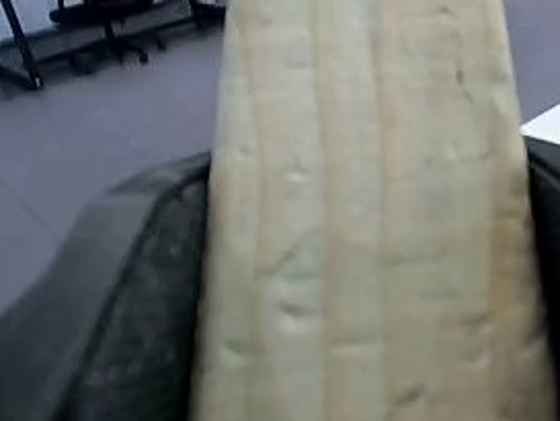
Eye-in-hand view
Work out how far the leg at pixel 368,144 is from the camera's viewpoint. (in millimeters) approximately 75 mm
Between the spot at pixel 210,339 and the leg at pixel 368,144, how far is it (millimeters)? approximately 29 mm
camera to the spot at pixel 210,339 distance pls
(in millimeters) approximately 74 mm
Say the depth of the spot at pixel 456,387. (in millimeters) approximately 69 mm
